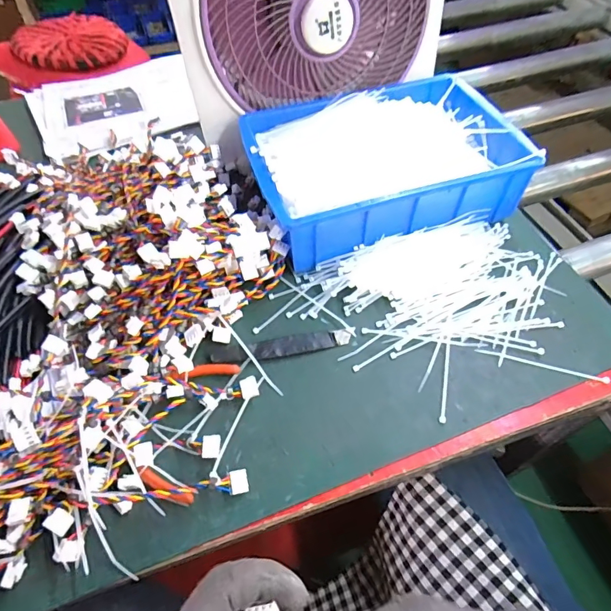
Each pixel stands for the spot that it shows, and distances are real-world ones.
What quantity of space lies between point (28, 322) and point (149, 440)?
0.598 feet

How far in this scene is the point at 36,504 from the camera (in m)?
0.32

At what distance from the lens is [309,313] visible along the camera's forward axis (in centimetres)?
44.8

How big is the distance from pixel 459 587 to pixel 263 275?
368 millimetres

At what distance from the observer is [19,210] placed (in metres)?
0.47

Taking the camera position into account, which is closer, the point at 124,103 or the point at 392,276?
the point at 392,276

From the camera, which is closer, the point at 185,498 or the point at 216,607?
the point at 216,607

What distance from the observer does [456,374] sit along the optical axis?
1.330ft

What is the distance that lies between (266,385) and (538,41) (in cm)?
104.6

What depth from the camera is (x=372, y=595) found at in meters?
0.52

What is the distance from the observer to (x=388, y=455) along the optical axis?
0.37m

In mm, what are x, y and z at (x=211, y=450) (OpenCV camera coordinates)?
(-78, 121, 358)

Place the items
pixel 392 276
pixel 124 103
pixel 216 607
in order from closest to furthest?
pixel 216 607 → pixel 392 276 → pixel 124 103

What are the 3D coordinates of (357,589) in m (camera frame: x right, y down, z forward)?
(0.065, 0.353, 0.536)

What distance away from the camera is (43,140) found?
0.64 metres

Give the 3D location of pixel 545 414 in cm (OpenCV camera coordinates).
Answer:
(21.4, 9.7, 38.4)

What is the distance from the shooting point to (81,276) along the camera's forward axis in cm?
42.7

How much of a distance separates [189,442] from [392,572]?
29.3 cm

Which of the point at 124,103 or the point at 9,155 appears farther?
the point at 124,103

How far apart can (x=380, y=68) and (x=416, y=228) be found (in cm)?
21.4

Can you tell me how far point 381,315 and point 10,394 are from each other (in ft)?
1.13

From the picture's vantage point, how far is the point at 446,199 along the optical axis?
1.509 ft

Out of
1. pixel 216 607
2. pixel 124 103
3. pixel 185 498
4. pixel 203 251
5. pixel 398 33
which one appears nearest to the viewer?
pixel 216 607
